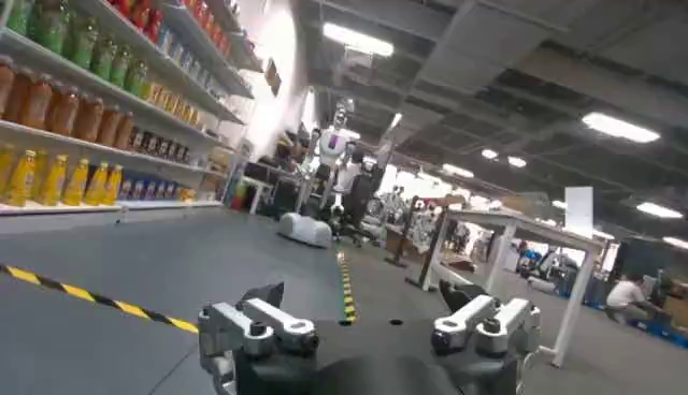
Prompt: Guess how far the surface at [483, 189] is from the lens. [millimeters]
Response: approximately 6187 mm

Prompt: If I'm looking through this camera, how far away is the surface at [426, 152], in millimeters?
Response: approximately 6314 mm

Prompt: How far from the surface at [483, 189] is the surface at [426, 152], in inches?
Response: approximately 46.9 in

